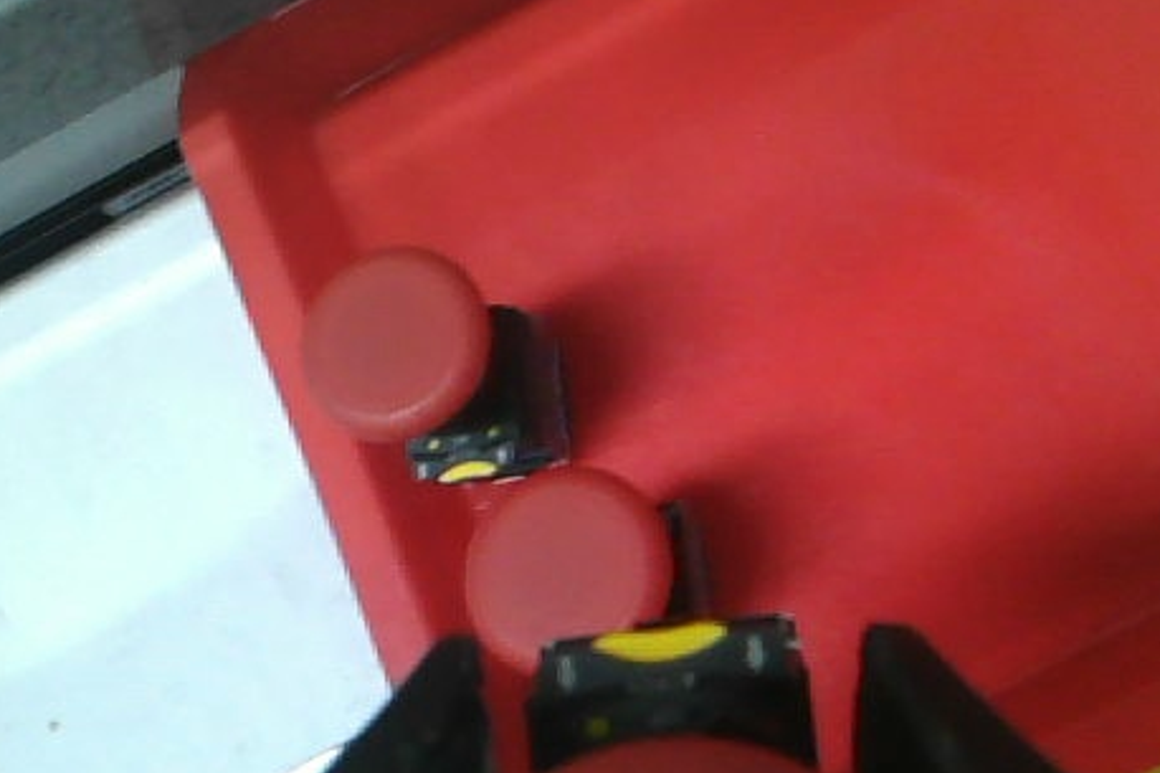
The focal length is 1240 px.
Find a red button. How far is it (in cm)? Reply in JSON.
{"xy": [396, 335], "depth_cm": 24.0}
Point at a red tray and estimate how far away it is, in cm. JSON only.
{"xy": [986, 201], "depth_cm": 29.8}
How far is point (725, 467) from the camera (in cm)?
29.5
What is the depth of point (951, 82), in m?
0.31
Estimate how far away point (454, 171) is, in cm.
32.9
